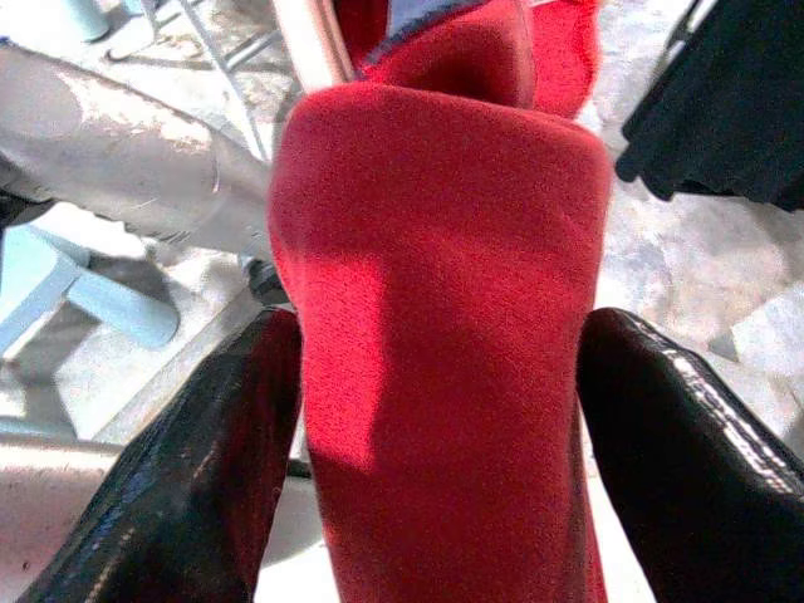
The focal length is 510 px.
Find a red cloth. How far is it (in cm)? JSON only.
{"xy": [441, 288], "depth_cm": 7.5}
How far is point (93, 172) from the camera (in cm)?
29.6
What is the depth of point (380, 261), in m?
0.075
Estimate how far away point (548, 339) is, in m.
0.076
